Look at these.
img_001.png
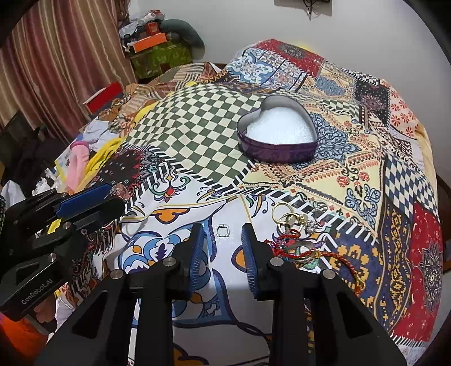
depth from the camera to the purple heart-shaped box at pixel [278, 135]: 197 mm
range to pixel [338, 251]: 109 mm
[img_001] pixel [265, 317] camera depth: 83 mm
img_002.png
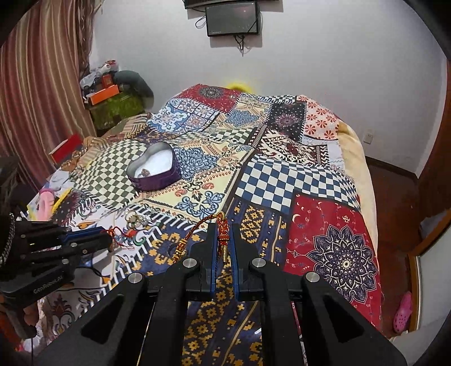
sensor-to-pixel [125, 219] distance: 209 mm
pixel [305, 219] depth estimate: 227 mm
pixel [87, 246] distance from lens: 129 mm
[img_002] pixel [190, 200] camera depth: 235 mm
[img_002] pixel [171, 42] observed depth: 1116 mm
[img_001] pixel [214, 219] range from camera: 140 mm
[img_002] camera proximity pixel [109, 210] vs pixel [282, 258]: pixel [282, 258]
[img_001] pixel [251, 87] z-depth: 349 mm
